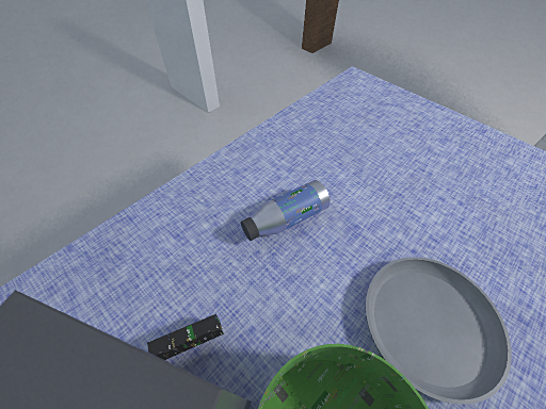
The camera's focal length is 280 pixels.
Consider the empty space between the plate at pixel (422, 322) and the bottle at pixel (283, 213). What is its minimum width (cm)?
11.0 centimeters.
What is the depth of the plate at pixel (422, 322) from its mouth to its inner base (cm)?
1.5 centimeters.
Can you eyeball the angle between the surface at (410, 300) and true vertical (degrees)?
90°.
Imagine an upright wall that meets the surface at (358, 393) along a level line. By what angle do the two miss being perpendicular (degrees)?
0°.
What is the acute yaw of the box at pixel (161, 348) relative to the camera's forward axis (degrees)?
65°.
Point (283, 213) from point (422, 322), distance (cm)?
21.1 centimeters.
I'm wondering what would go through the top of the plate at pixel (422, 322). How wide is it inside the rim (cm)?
14.8 centimeters.
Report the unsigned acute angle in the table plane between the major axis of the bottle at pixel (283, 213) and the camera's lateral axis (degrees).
31°.
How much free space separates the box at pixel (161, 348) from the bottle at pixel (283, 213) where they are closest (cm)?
10.3 centimeters.
